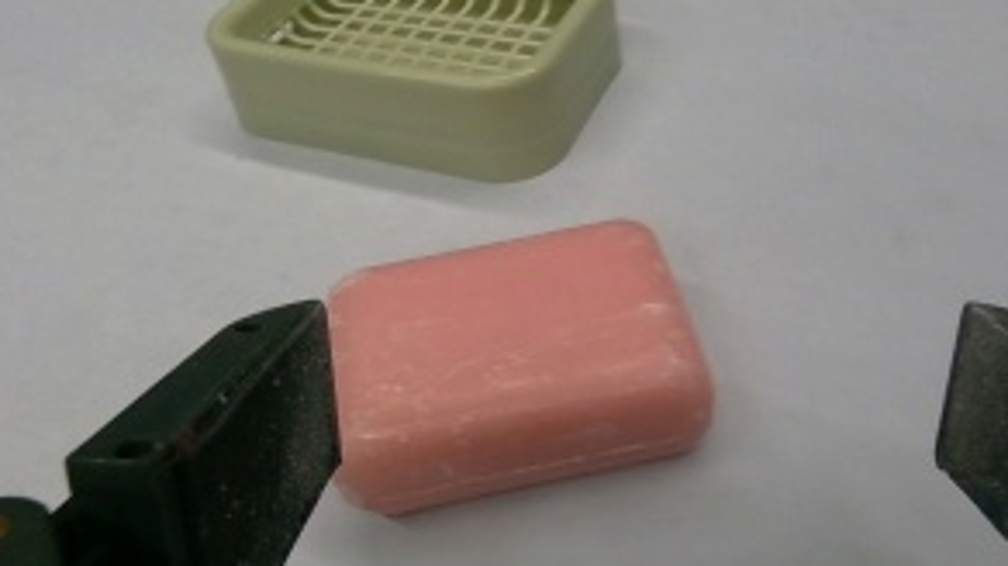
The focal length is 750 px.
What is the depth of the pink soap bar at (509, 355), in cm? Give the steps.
True size: about 5.3 cm
Opposite edges: (486, 246), (537, 486)
Size in pixels = sqrt((537 - 486)^2 + (486 - 246)^2) = 245 px
Depth = focal length * true size / size in pixels = 750 * 5.3 / 245 = 16.2 cm
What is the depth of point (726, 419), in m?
0.170
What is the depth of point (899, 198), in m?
0.211
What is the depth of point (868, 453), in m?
0.162
